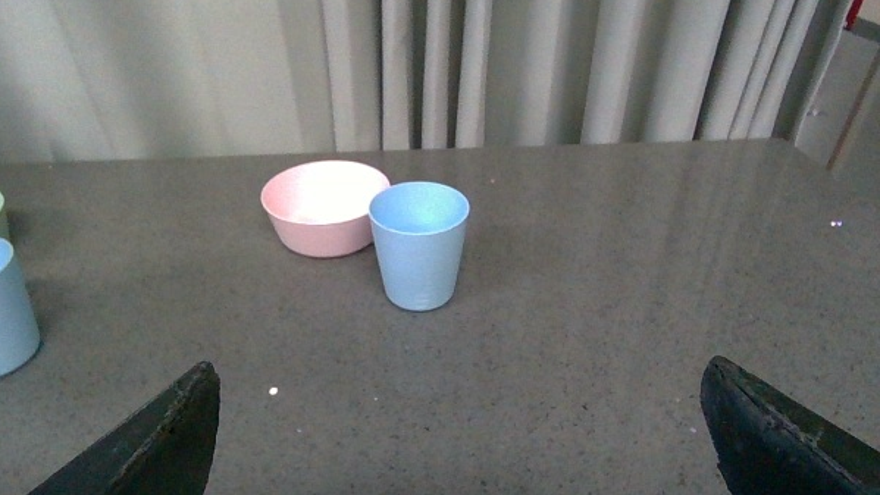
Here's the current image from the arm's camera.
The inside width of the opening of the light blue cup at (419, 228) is 7.3 cm.
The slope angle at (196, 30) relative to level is 87°.
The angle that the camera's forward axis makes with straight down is 56°.
